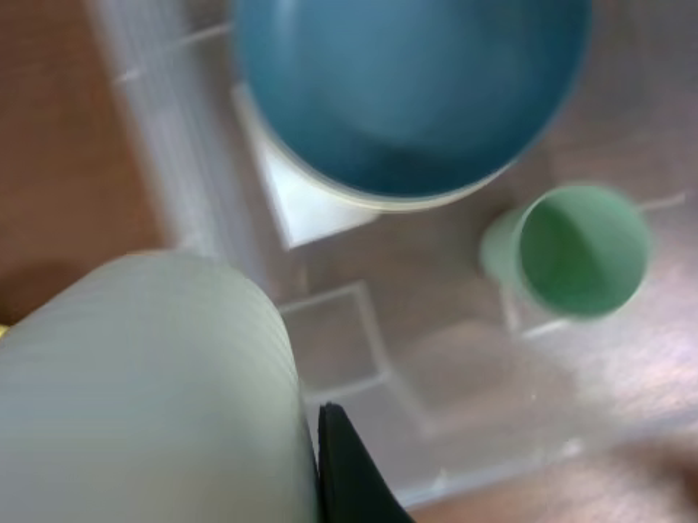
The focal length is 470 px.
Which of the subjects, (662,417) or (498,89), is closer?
(498,89)

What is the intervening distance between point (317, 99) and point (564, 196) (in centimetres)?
17.2

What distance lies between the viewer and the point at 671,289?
0.379 metres

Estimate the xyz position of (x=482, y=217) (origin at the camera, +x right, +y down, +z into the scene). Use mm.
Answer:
(99, -33, 363)

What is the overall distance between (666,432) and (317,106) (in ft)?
1.211

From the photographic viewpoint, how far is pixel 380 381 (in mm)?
366

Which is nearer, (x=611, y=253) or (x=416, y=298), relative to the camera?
(x=611, y=253)

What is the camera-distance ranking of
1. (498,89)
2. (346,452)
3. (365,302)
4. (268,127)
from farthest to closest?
(365,302) > (498,89) > (268,127) > (346,452)

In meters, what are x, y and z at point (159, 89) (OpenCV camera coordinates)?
(-0.140, -0.127, 0.337)

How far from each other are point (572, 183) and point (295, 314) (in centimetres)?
23.0

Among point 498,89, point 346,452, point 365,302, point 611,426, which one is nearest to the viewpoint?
point 346,452

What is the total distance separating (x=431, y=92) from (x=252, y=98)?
5.03 inches

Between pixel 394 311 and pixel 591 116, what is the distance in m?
0.206

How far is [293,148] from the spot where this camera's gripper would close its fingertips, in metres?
0.232

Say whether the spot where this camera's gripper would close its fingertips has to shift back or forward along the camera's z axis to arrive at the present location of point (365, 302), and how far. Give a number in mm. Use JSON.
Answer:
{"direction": "forward", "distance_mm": 265}

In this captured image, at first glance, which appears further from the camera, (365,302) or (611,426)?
(611,426)

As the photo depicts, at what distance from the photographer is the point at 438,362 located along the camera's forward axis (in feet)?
1.209

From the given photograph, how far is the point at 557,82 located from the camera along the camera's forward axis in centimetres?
30.5

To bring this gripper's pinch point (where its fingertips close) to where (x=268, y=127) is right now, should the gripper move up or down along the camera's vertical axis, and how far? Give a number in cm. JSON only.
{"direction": "up", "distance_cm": 11.8}

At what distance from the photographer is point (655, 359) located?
0.382 meters

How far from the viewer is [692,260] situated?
1.243 ft

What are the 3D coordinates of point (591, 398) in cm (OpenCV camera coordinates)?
(18.8, 10.7, 38.1)

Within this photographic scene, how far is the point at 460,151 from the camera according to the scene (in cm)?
32.3

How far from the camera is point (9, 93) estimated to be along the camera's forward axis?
1.075 ft

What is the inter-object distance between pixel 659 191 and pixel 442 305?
0.609 feet

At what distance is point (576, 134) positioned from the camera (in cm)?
36.5

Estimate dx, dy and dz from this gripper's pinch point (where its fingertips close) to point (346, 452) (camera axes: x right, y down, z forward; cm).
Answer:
(0.8, -0.5, -2.3)
